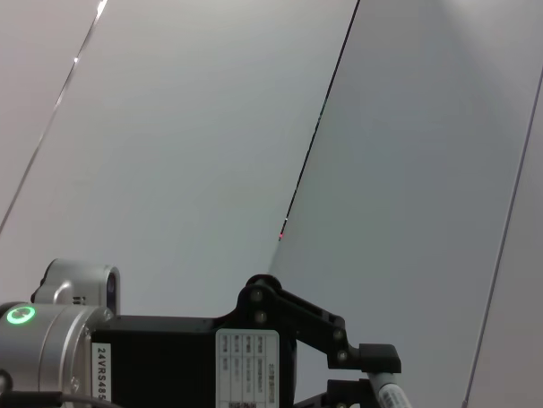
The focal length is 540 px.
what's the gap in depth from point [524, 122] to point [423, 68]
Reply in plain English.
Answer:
Seen from the camera, point [423, 68] lies further off than point [524, 122] by about 16.9 cm.
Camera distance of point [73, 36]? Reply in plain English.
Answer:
From the viewpoint of this photo, point [73, 36] is 72.5 cm away.
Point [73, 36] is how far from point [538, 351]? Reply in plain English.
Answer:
The estimated distance from point [73, 36] to point [538, 351] is 66.4 cm.
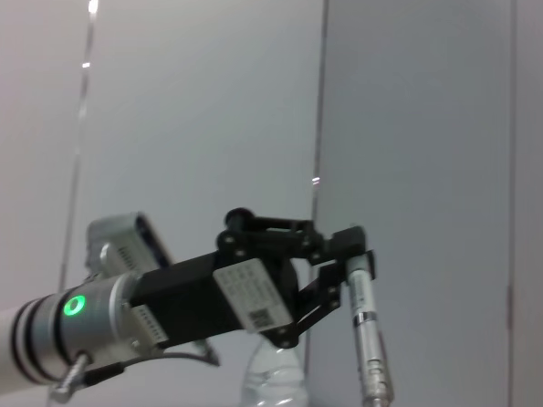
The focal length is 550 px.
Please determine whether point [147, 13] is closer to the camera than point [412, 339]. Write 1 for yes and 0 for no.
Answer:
0
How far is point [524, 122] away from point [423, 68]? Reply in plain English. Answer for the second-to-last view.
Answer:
A string stretched from point [524, 122] to point [423, 68] would measure 21.4 cm.
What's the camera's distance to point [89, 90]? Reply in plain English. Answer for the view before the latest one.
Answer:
The camera depth at point [89, 90] is 73.7 cm.
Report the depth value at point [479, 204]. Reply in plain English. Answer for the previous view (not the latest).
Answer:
Point [479, 204] lies at roughly 64.8 cm from the camera.
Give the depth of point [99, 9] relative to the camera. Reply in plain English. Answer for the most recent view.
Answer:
Seen from the camera, point [99, 9] lies at a depth of 82.4 cm.
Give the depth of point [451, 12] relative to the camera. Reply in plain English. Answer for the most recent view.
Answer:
Point [451, 12] sits 73.9 cm from the camera.
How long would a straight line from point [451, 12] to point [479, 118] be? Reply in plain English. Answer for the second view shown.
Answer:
The real-world distance between point [451, 12] and point [479, 118] is approximately 16.3 cm.
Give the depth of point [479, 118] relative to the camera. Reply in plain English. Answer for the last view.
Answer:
Point [479, 118] has a depth from the camera of 68.2 cm.
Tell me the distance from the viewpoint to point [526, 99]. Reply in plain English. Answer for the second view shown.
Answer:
Point [526, 99] sits 62.7 cm from the camera.
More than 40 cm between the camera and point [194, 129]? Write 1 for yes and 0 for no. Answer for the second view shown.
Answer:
1
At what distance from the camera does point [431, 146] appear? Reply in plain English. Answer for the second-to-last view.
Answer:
The camera depth at point [431, 146] is 74.2 cm.
